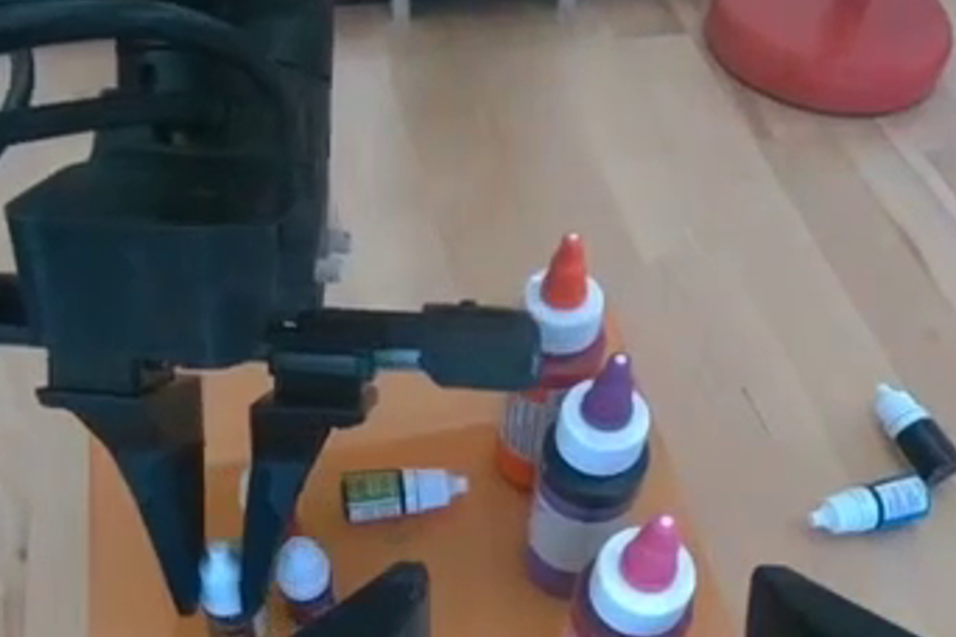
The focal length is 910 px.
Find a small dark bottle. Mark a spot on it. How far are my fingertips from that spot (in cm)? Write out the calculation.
Where the fingertips would meet: pixel (606, 612), depth ≈ 10.9 cm
Small dark bottle: pixel (912, 428), depth ≈ 38.2 cm
Forward = object depth - fingertip depth = 38.2 - 10.9 = 27.3 cm
Right of the fingertips ≈ 15.6 cm
Down from the fingertips ≈ -3.1 cm
Distance = √(forward² + right² + down²) = √(27.3² + 15.6² + (-3.1)²) = 31.6 cm
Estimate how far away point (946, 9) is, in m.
0.55
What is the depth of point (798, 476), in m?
0.38
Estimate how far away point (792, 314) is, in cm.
43.6
